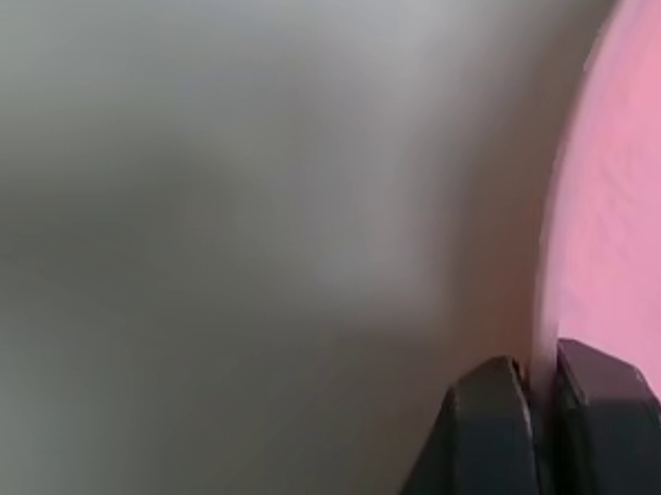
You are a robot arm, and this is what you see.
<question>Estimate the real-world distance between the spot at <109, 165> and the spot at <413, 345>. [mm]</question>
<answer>43 millimeters.</answer>
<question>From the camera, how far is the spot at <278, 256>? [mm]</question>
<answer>113 millimeters.</answer>
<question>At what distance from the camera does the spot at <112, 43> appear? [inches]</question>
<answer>4.5 inches.</answer>
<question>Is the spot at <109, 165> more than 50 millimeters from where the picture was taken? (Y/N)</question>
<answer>Y.</answer>
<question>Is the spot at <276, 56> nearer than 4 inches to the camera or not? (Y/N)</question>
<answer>N.</answer>
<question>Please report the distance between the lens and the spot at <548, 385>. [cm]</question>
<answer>8.5 centimeters.</answer>
